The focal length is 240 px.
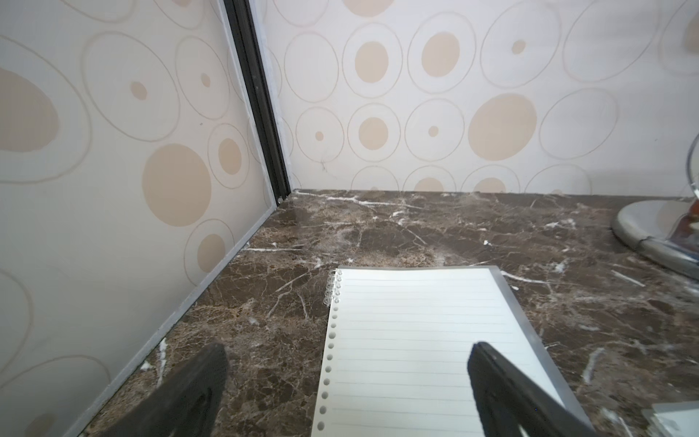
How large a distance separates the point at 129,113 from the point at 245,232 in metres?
0.251

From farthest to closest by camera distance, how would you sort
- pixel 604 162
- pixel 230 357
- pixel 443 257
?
pixel 604 162 → pixel 443 257 → pixel 230 357

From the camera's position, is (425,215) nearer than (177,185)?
No

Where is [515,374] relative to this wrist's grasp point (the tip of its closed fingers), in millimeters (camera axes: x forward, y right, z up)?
(-20, 52, 5)

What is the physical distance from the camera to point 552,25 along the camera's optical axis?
351mm

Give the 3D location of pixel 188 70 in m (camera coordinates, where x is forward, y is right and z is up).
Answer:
(0.341, -0.221, 0.192)

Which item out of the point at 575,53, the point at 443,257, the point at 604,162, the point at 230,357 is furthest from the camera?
the point at 604,162

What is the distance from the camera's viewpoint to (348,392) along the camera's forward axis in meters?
0.196

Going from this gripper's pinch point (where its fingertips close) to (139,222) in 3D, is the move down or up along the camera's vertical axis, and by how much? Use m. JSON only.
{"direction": "up", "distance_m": 0.045}

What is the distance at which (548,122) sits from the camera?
1.341ft

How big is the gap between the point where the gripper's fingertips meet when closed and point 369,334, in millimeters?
151

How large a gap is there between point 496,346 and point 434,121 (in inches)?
14.03

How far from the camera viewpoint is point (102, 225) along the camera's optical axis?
0.253m

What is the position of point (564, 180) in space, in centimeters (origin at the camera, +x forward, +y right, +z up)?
(43.9, 39.1, 6.3)

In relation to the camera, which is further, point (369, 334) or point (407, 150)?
point (407, 150)

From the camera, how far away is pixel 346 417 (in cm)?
18.3

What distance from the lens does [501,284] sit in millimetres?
264

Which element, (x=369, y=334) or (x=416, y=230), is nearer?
(x=369, y=334)

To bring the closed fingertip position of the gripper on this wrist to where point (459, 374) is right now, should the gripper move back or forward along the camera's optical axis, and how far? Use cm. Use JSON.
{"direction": "forward", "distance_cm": 10.5}

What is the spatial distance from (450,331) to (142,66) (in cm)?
43.0

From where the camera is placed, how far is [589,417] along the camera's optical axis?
16.9 centimetres

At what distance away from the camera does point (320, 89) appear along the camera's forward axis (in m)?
0.459

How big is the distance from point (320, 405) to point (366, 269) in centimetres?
14.8

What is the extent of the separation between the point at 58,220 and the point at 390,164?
0.459 meters

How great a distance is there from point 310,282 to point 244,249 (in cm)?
13.1

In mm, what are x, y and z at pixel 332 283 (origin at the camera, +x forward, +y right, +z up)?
(294, -17, -74)

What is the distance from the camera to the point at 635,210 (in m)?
0.325
